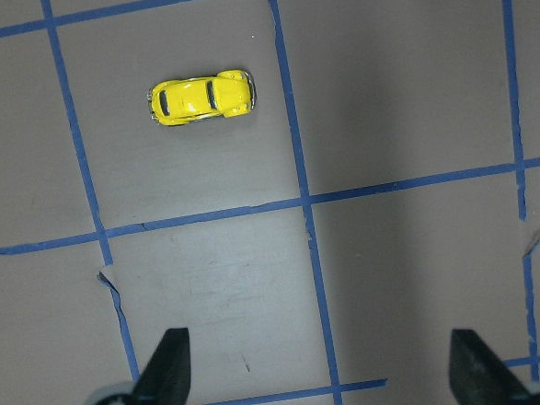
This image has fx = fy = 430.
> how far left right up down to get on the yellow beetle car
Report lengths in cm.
12.3 cm left / 11.4 cm up.
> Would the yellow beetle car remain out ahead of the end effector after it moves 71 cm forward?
No.
